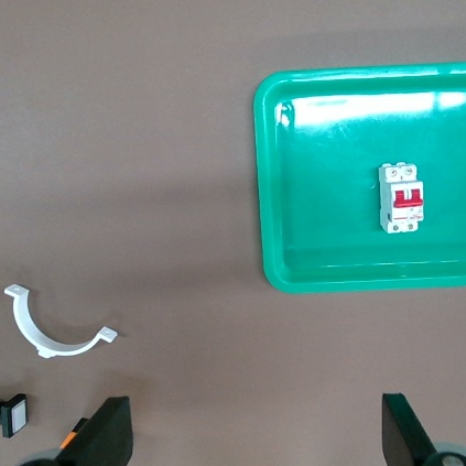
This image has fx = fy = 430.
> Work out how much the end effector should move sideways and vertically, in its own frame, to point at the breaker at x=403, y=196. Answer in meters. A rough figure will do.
0.14 meters right and 0.08 meters up
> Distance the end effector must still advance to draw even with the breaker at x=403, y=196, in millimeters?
roughly 313 millimeters
